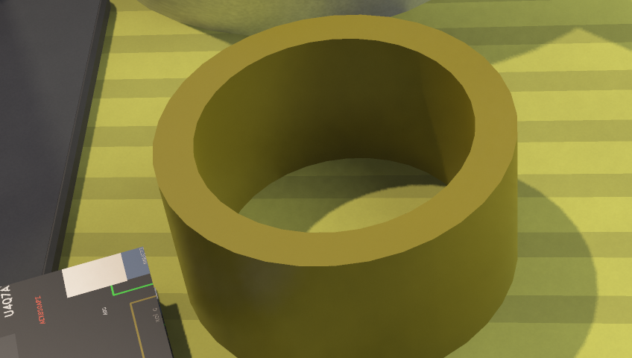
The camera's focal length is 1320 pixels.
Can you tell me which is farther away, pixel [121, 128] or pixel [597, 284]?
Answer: pixel [121, 128]
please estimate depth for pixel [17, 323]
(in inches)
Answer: 14.0
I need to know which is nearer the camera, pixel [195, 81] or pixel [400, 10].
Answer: pixel [195, 81]
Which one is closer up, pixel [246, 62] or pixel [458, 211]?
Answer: pixel [458, 211]
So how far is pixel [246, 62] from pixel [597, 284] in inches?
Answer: 4.6
